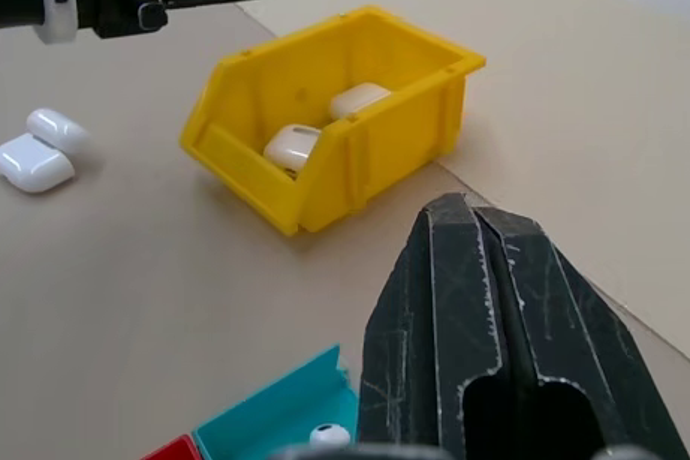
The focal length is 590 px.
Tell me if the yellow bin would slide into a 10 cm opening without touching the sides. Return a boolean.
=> False
